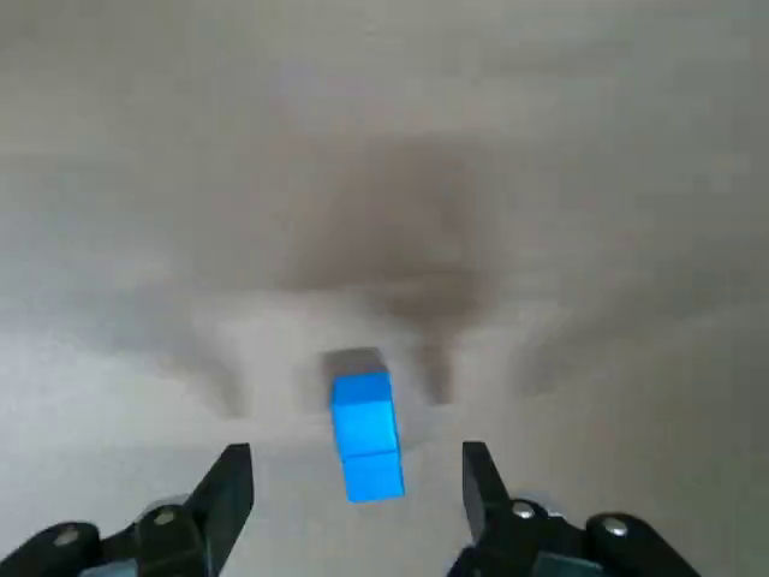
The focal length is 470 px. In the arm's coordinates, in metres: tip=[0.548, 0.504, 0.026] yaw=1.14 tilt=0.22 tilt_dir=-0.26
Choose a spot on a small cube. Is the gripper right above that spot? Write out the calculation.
Small cube: at (373, 475)
Going straight down, the gripper lands at: (360, 453)
Error right in the image ≈ 0.003 m
Error up in the image ≈ -0.003 m
Image right, in the arm's axes = (cos(yaw), sin(yaw)) = (cos(1.14), sin(1.14)) = (0.418, 0.909)
Image up, in the arm's axes = (-sin(yaw), cos(yaw)) = (-0.909, 0.418)
Move = error right × image right + error up × image up = 0.003 × (0.418, 0.909) + (-0.003) × (-0.909, 0.418) = (0.004, 0.001) m
New position = tip + move = (0.548, 0.504) + (0.004, 0.001) = (0.552, 0.505) m
Length of the move = √(0.004² + 0.001²) = 0.004 m
Lined up (within 0.02 m)? 0.004 < 0.02, so yes
